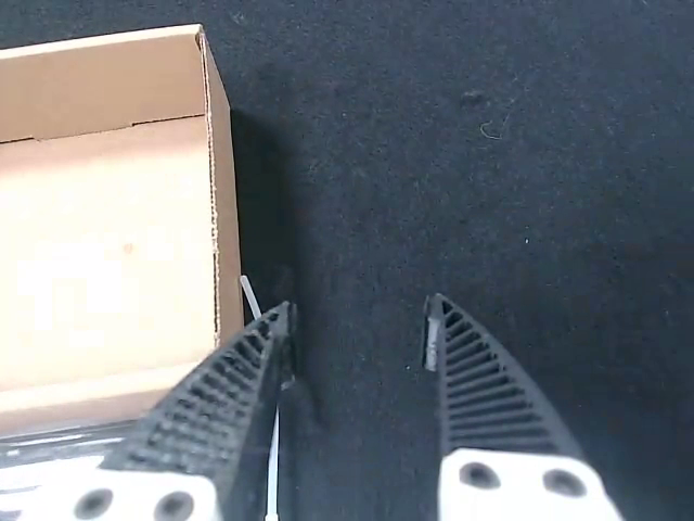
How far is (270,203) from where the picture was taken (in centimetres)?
22.6

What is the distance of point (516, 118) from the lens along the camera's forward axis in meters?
0.24

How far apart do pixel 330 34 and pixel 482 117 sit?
0.10 m

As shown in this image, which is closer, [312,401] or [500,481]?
[500,481]

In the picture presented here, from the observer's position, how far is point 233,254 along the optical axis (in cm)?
19.5

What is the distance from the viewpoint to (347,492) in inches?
6.89

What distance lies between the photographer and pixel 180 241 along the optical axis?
21.9cm

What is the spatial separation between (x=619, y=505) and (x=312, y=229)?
6.06 inches

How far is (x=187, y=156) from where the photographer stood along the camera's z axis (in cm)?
23.8

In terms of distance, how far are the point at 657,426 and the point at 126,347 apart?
20.4 centimetres

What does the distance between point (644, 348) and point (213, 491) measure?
17.7 centimetres

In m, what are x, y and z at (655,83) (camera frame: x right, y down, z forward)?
(0.153, -0.084, 0.240)

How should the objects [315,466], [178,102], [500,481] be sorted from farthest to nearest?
[178,102] > [315,466] > [500,481]

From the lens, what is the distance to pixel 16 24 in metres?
0.29

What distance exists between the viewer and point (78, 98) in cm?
22.0

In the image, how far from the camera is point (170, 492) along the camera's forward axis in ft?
0.24

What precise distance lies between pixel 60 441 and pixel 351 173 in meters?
0.16

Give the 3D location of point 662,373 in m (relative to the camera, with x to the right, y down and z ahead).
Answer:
(0.120, 0.045, 0.185)

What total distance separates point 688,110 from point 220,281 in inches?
9.02

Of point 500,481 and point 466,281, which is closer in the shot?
point 500,481

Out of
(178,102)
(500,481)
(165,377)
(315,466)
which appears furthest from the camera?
(178,102)

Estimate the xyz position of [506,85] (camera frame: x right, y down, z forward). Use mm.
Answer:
(82, -85, 246)
